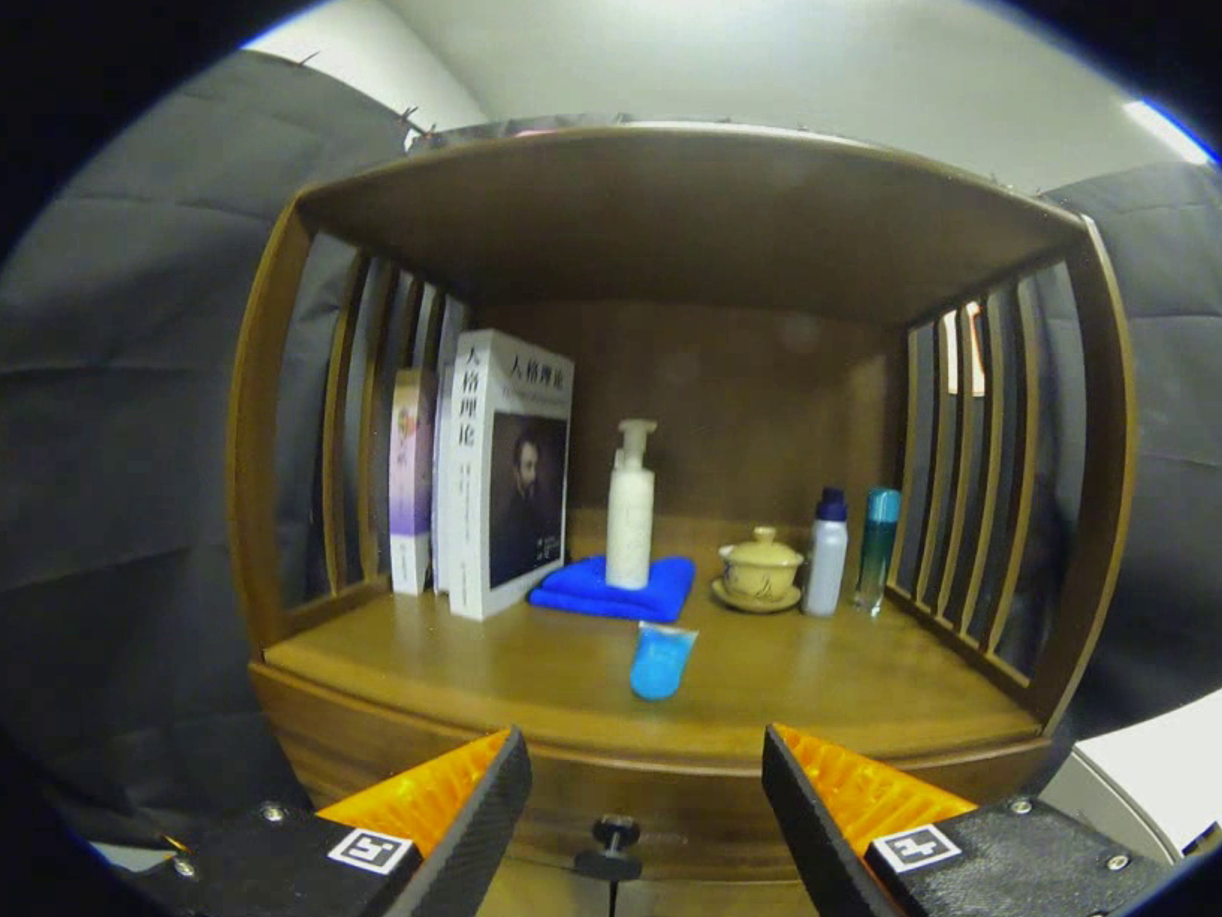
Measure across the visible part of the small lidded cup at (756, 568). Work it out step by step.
Real span ≈ 6.8 cm
Opposite edges: (723, 566), (797, 572)
Span in pixels = √((797 − 723)² + (572 − 566)²) = 74 px
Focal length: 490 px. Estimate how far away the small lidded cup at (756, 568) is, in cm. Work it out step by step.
Distance from the camera = focal length × real span / span in pixels = 490 × 6.8 / 74 = 45.0 cm
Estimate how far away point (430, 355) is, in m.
0.43
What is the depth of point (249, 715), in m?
0.57
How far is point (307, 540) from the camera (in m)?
0.79
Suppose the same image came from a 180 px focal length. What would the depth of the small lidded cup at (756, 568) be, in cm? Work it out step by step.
Distance from the camera = focal length × real span / span in pixels = 180 × 6.8 / 74 = 16.5 cm
